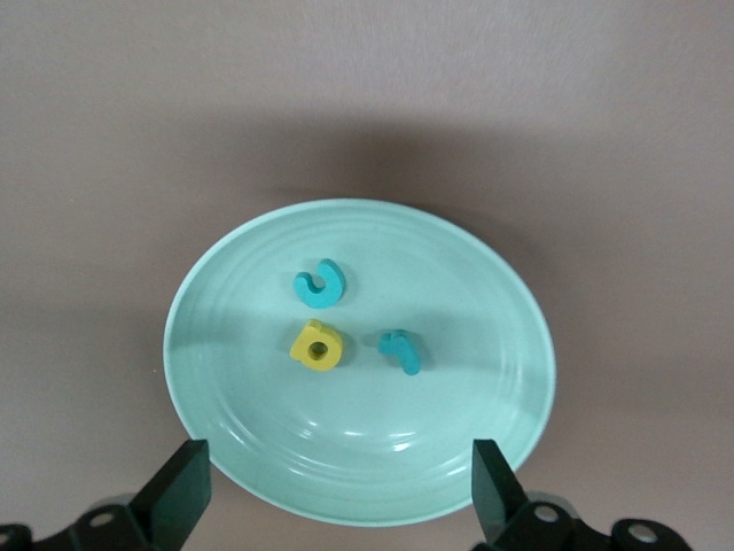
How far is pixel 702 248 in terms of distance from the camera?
21.1cm

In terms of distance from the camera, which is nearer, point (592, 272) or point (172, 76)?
point (172, 76)

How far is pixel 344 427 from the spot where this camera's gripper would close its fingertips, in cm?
10.1

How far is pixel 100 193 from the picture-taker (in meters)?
0.223

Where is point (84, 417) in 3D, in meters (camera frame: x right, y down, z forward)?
(-0.184, 0.088, 0.283)

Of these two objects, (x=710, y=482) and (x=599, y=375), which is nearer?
(x=599, y=375)

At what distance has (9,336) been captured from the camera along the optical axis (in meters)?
0.262

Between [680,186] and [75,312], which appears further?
[75,312]

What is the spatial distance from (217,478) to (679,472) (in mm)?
290

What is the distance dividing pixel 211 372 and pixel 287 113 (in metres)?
0.142

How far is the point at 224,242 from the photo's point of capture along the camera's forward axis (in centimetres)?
19.7

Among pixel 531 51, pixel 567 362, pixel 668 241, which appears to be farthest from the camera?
pixel 567 362

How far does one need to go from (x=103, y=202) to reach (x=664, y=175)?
0.887ft

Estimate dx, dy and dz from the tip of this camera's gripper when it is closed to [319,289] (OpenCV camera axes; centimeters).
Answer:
(-1.6, -5.8, 6.1)

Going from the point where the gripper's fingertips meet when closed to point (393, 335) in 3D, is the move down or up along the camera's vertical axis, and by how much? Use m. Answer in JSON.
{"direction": "up", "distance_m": 0.034}

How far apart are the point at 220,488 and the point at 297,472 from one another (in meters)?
0.068

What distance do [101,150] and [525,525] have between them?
23.4cm

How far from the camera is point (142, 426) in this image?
28.2 centimetres

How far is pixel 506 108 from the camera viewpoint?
0.194m

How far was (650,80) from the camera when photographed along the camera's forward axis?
0.607 feet

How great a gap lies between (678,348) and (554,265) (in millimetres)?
84

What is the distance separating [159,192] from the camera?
0.220m

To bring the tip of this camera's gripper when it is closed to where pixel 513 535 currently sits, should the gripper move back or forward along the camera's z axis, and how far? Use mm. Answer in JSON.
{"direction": "back", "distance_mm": 68}

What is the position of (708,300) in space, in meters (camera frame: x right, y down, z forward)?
(0.169, 0.010, 0.221)

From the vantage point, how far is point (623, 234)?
0.693 ft

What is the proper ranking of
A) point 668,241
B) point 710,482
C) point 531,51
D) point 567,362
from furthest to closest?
1. point 710,482
2. point 567,362
3. point 668,241
4. point 531,51

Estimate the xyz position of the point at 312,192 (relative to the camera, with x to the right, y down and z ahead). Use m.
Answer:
(-0.028, -0.043, 0.215)
